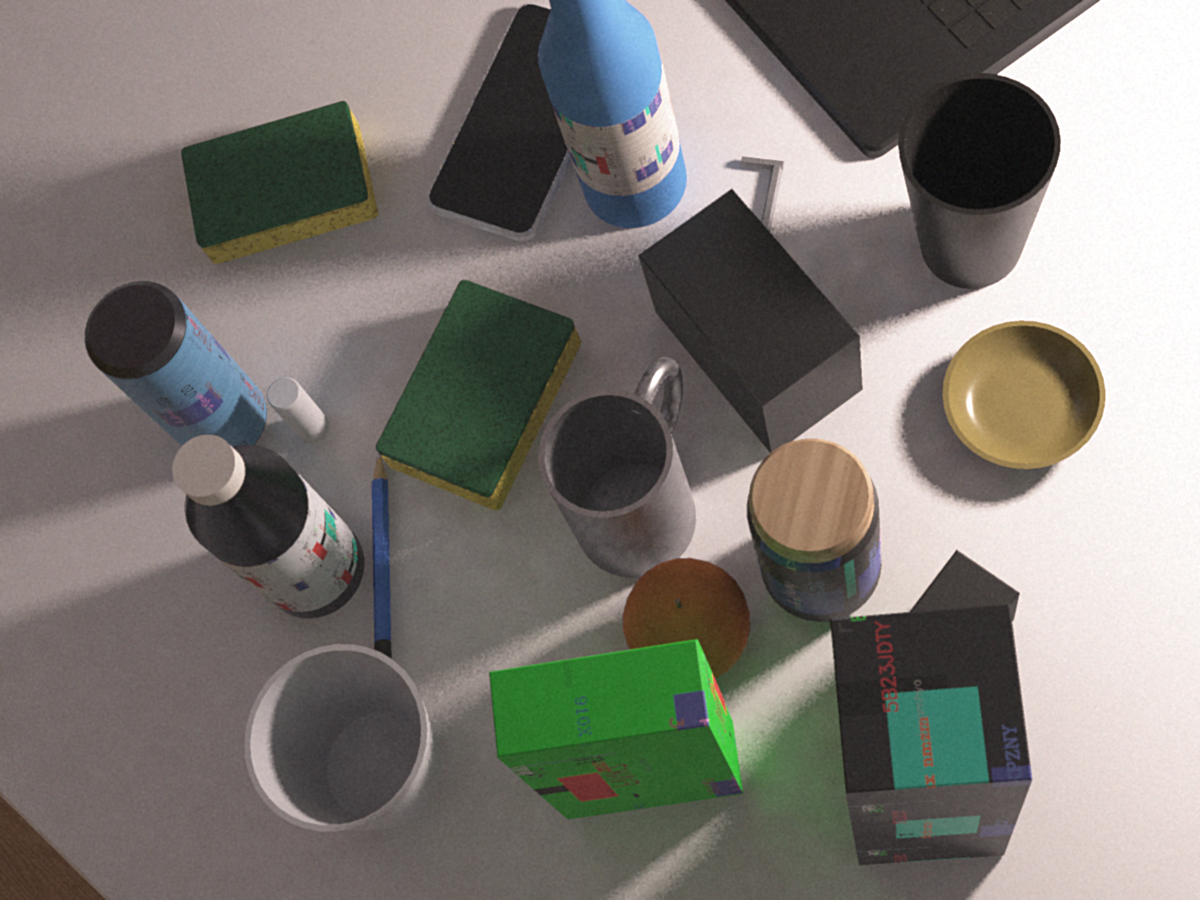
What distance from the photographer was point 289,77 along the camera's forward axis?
1.114 meters

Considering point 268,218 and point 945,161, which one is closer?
point 945,161

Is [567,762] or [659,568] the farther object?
[659,568]

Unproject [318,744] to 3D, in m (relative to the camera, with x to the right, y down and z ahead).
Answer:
(-0.145, 0.151, 0.952)

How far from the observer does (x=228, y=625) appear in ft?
3.284

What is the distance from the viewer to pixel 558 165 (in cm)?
105.6

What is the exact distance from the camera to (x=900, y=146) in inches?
35.89

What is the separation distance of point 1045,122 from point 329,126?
405 millimetres

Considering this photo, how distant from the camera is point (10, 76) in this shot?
3.758 feet

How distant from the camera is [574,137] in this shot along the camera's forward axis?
3.149 ft

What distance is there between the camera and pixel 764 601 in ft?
3.149

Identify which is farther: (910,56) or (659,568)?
(910,56)

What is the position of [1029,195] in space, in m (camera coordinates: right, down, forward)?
(0.207, -0.123, 0.892)

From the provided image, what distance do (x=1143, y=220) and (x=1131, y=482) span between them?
14.9cm

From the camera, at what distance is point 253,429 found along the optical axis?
3.348 feet

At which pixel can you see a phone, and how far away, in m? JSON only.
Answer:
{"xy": [506, 142], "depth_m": 1.066}

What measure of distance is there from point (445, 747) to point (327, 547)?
0.122 m

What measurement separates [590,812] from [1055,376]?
0.332m

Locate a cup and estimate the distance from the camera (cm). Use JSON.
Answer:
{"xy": [977, 167], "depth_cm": 98.6}
